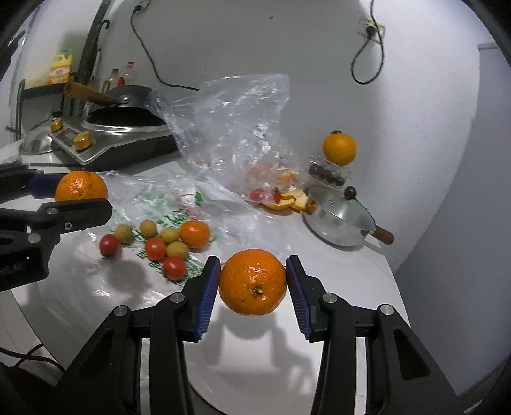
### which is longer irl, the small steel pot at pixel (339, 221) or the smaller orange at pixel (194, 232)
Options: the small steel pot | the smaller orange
the small steel pot

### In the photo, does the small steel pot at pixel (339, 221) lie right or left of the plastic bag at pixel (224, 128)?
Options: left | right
right

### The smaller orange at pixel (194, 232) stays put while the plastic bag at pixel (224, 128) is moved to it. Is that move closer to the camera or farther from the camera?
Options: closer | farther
closer

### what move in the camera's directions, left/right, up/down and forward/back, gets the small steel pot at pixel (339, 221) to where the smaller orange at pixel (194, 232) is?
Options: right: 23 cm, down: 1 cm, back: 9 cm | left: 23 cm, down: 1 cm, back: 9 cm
left: 23 cm, down: 1 cm, back: 9 cm

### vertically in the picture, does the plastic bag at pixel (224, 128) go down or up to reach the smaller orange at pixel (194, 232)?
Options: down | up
down

